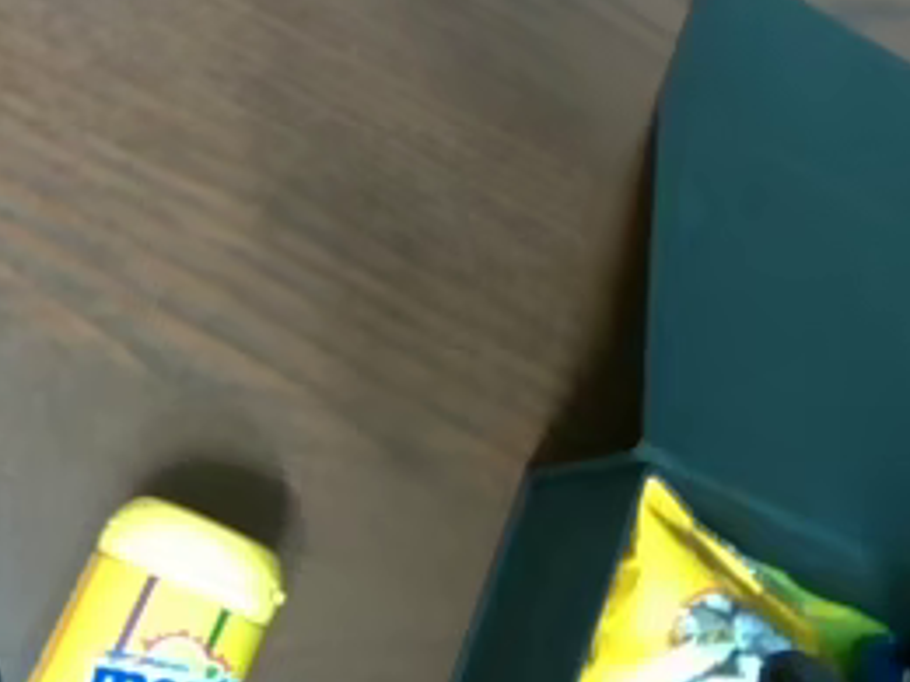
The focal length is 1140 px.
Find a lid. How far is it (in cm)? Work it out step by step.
Pixel: (190, 550)
Endpoints: (118, 517), (283, 594)
Size in pixels = sqrt((283 - 118)^2 + (594 - 517)^2) = 182 px
Physical size ≈ 5.3 cm
Distance = focal length * physical size / size in pixels = 1140 * 5.3 / 182 = 33.2 cm
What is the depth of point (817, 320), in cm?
40.9
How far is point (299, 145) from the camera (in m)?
0.41
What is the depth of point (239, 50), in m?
0.41
